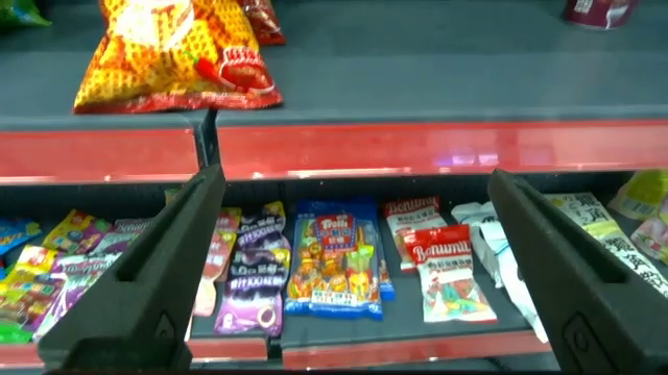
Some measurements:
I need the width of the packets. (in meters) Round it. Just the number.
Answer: 0.13
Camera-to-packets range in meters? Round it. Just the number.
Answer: 0.53
